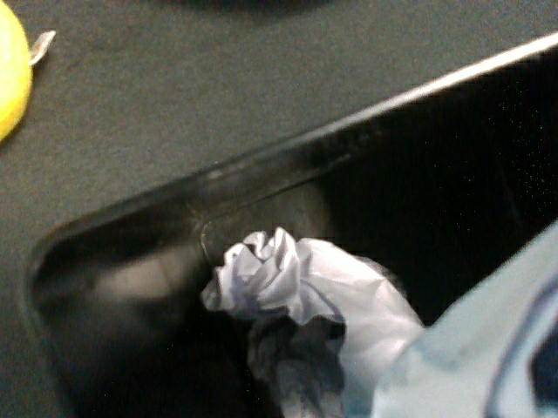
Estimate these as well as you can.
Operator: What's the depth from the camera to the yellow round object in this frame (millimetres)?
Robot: 169mm
